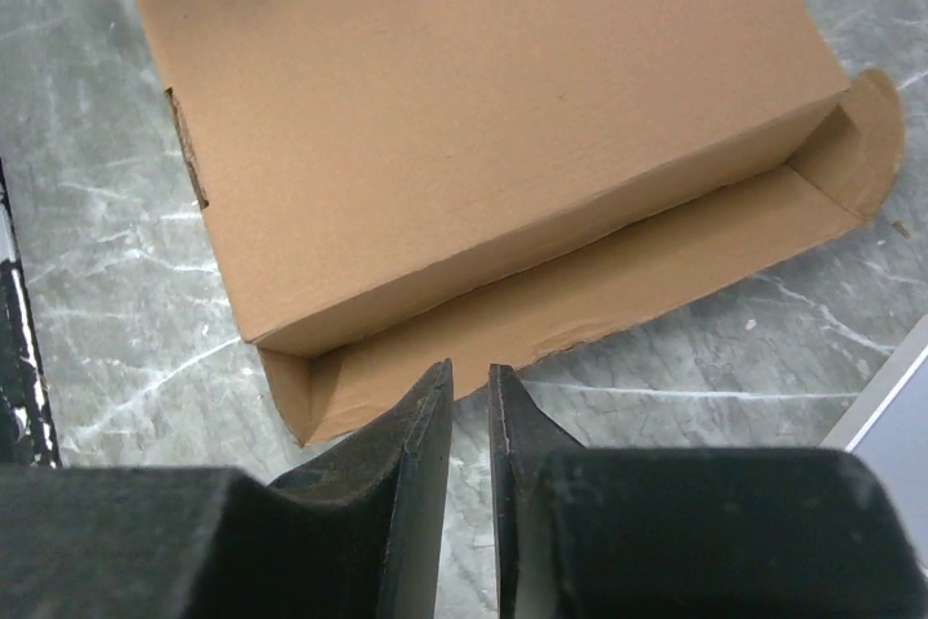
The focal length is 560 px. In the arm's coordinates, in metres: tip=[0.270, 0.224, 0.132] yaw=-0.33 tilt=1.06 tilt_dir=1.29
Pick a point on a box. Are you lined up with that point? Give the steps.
Box: pixel (477, 132)
Going straight down, the gripper lands at: (502, 393)
Offset right in the picture ≈ -0.007 m
Offset up in the picture ≈ 0.102 m
Picture right, in the arm's axes = (cos(yaw), sin(yaw)) = (cos(-0.33), sin(-0.33)) = (0.946, -0.324)
Picture up, in the arm's axes = (-sin(yaw), cos(yaw)) = (0.324, 0.946)
Move = offset right × picture right + offset up × picture up = -0.007 × (0.946, -0.324) + 0.102 × (0.324, 0.946) = (0.026, 0.099) m
Goal = tip + move = (0.270, 0.224) + (0.026, 0.099) = (0.296, 0.323) m
Length of the move = √(0.026² + 0.099²) = 0.102 m
Lined up (within 0.02 m)? 0.102 ≥ 0.02, so no
